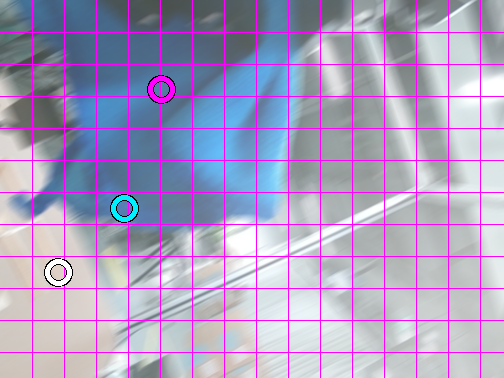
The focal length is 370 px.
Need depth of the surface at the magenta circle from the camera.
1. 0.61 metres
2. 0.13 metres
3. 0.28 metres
2.

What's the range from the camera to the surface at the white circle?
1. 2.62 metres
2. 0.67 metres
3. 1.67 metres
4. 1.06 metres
2.

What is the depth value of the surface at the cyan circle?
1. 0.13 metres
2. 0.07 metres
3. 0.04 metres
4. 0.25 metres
1.

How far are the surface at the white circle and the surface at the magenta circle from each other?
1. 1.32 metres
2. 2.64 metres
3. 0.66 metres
3.

